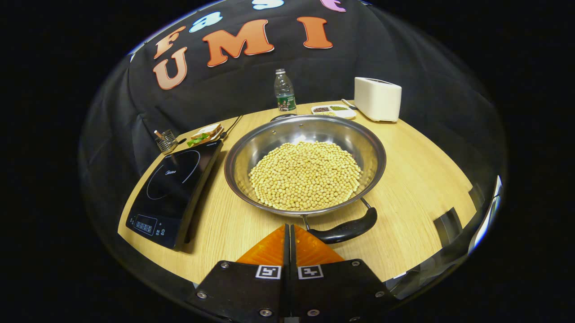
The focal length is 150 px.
Input: Is the point at (181, 97) or is the point at (319, 123) the farther one from the camera?
Output: The point at (181, 97)
Input: Please report the distance between the lens and the point at (321, 98).
Output: 67.0cm
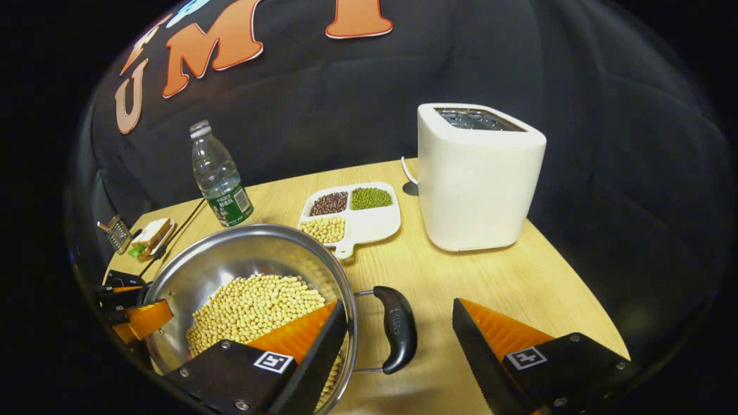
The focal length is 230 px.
Input: Is the point at (458, 301) or is the point at (323, 157) the farther one from the camera?
Output: The point at (323, 157)
Input: Please report the distance between the lens and the point at (366, 109).
Output: 48.7cm
